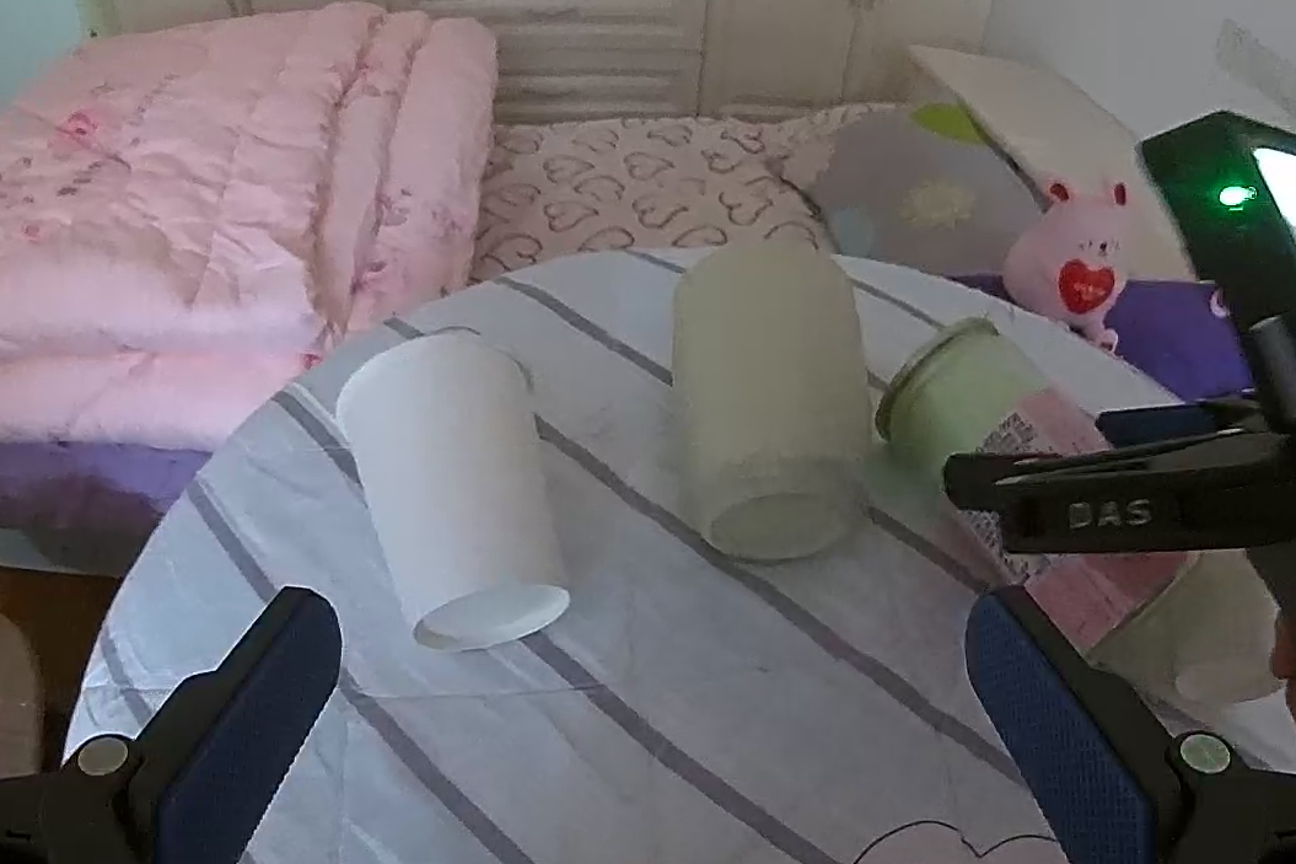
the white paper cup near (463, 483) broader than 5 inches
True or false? false
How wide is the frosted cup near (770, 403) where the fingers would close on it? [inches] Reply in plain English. 2.8 inches
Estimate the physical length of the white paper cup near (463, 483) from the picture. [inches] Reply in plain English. Somewhere around 4.1 inches.
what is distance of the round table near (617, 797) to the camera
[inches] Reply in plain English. 8.0 inches, roughly.
